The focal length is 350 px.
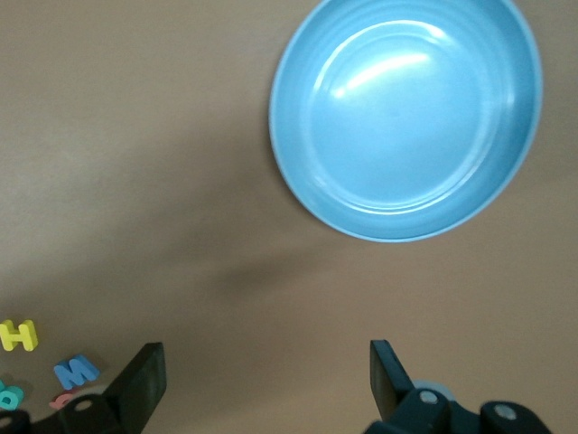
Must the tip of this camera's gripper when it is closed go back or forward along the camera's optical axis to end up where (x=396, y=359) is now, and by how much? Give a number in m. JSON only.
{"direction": "back", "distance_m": 0.034}

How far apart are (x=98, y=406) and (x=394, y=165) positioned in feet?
0.842

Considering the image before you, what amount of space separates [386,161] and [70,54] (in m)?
0.264

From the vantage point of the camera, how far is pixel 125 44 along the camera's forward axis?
0.268m

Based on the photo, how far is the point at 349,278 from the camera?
0.328 metres

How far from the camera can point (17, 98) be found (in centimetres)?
28.0

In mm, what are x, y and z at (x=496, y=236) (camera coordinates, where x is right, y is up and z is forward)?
(186, -16, 314)

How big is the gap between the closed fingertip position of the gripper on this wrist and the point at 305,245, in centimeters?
16.0

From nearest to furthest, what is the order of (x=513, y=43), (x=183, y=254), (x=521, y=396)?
(x=513, y=43), (x=183, y=254), (x=521, y=396)

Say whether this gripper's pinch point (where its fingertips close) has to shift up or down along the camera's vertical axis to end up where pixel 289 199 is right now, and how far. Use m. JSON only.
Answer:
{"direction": "up", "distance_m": 0.076}

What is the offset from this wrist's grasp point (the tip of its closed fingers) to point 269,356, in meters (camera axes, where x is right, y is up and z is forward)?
(-0.011, -0.082, 0.193)

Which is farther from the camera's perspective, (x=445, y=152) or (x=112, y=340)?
(x=112, y=340)

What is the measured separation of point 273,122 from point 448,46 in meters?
0.145

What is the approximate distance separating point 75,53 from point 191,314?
244mm

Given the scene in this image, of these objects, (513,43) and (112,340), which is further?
(112,340)

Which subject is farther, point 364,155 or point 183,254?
point 183,254

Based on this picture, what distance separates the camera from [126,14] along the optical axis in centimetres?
26.1

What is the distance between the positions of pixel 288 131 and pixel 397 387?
204 millimetres

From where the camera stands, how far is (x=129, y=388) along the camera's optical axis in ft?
0.380

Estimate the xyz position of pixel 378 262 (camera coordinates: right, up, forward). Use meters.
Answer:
(0.081, -0.041, 0.323)

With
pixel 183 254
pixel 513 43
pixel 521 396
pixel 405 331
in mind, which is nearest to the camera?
pixel 513 43

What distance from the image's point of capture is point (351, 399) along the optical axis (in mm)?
373

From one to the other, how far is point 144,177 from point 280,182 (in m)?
0.117

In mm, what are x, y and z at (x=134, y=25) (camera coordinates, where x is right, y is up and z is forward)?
(-119, 147, 264)

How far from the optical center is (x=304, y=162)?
11.18 inches

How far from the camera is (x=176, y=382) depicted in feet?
1.209

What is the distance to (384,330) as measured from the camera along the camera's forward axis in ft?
1.134
